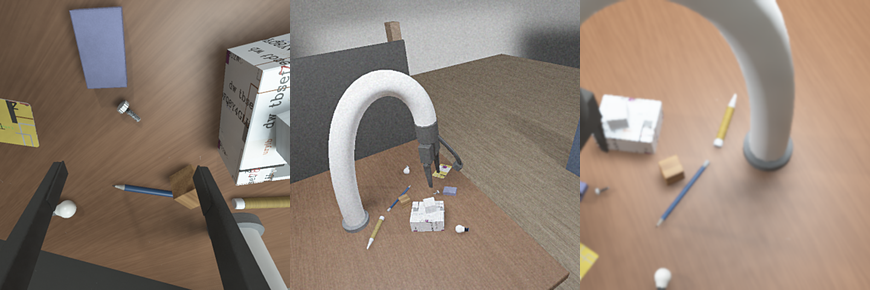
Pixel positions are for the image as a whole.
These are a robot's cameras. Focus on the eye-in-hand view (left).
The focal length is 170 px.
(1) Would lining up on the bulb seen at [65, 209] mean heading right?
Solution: No
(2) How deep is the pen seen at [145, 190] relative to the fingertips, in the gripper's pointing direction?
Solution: 6.4 cm
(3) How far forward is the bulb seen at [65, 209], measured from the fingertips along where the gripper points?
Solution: 5.0 cm
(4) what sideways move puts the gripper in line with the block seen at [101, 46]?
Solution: Left by 2.0 cm
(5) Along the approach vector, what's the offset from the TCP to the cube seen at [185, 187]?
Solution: 4.6 cm
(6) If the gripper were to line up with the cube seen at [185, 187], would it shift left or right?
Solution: Right
